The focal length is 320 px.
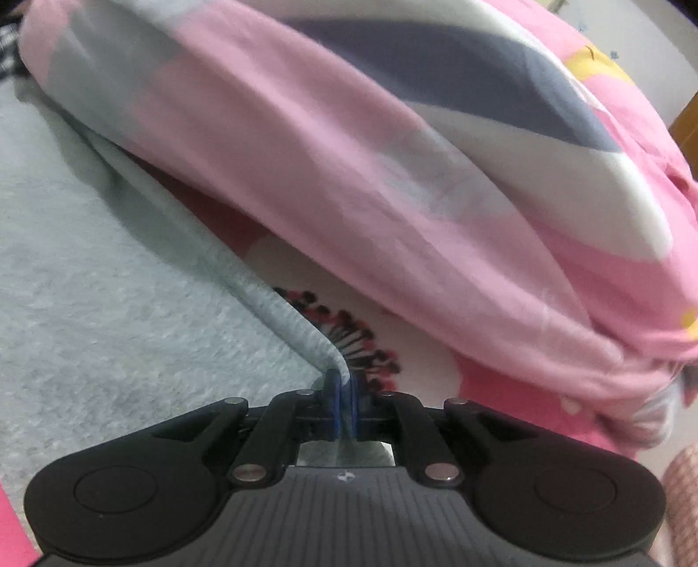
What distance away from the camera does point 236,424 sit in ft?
0.251

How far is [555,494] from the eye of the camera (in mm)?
44

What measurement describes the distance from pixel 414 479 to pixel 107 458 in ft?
0.217

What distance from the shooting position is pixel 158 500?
4.2 centimetres

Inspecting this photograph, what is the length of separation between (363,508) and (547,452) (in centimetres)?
4.4

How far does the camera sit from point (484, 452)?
0.062m

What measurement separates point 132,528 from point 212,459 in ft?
0.091

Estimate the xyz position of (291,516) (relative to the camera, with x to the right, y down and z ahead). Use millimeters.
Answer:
(-9, 39, 44)

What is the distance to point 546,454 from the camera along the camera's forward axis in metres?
0.057

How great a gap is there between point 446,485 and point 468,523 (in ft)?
0.039

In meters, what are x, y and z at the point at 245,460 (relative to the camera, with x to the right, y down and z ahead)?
(-0.022, 0.037, 0.060)

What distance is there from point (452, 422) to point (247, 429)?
0.181ft

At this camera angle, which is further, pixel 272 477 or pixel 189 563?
pixel 272 477

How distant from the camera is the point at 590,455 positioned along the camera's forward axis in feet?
0.171

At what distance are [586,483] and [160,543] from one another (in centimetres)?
7.8

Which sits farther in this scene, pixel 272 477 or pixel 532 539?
pixel 272 477

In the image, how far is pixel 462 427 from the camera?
74 mm

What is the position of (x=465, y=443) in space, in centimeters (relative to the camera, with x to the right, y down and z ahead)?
(2.9, 3.9, 7.0)

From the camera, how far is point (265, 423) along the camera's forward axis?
0.076m

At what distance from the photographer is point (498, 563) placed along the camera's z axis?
31 mm
